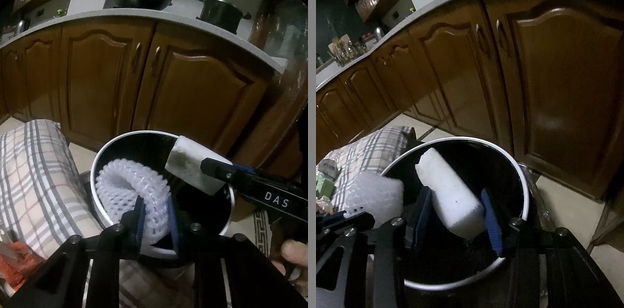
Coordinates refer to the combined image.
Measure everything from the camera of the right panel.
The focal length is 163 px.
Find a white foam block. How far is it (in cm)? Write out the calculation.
Pixel: (451, 195)
Edges: (434, 208), (464, 183)
Apparent size = sqrt((464 - 434)^2 + (208 - 183)^2) = 39 px
Actual size: about 2.9 cm
Depth = focal length * actual size / apparent size = 163 * 2.9 / 39 = 12.1 cm
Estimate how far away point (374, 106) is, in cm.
137.8
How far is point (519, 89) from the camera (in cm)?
44.2
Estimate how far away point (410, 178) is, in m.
0.235
